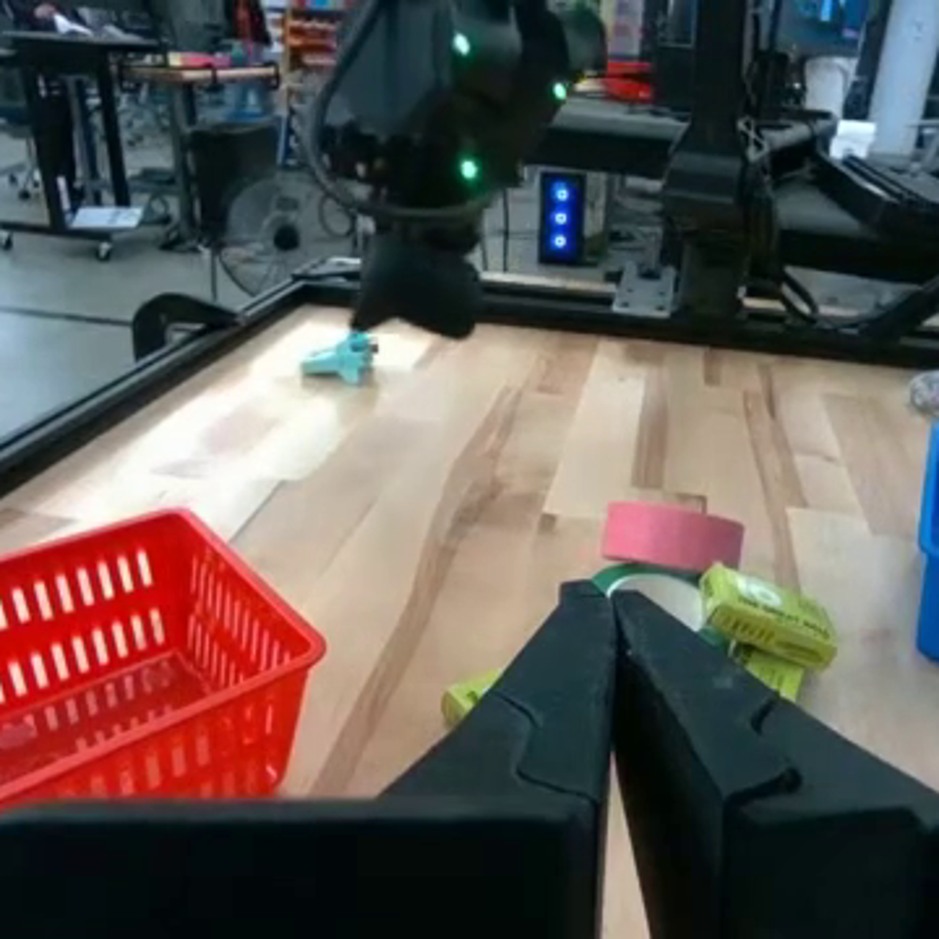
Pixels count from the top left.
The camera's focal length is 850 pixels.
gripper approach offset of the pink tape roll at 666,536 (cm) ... 22.2
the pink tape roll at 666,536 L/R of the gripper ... right
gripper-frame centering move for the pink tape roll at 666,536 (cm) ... 4.4 right and 8.5 down
